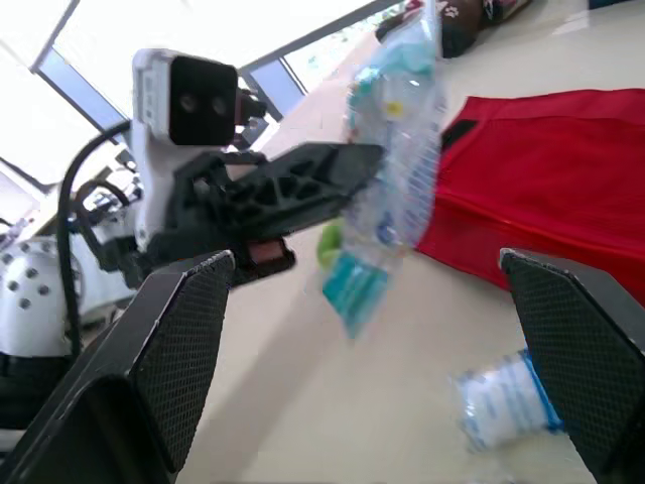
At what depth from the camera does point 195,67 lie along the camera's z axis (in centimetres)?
18.0

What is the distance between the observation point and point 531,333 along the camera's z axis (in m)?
0.09

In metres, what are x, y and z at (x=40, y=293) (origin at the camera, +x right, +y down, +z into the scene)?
(-0.176, 0.032, 0.243)

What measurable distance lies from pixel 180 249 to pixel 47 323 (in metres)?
0.14

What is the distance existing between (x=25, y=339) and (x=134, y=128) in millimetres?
152

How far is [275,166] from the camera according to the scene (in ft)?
0.56

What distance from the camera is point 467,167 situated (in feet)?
1.08

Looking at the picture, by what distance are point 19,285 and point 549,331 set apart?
0.28 metres

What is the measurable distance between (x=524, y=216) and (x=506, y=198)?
28 millimetres

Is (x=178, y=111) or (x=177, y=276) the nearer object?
(x=177, y=276)

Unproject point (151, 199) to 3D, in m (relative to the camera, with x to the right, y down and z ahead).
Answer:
(-0.084, -0.021, 0.193)

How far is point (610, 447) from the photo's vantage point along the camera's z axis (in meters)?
0.06

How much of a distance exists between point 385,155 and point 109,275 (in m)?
0.18

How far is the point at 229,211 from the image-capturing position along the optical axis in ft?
0.58

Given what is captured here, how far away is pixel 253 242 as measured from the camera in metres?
0.18

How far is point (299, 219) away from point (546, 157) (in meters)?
0.21

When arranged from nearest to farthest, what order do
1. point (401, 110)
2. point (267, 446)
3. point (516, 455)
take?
point (401, 110) → point (516, 455) → point (267, 446)

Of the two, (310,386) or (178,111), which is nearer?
(178,111)

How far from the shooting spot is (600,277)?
7.4cm

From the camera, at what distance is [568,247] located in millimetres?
219

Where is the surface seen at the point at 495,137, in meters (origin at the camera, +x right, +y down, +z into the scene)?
(0.146, -0.090, 0.334)

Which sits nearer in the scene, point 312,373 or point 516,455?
point 516,455

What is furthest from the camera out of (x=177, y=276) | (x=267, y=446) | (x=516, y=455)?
(x=267, y=446)
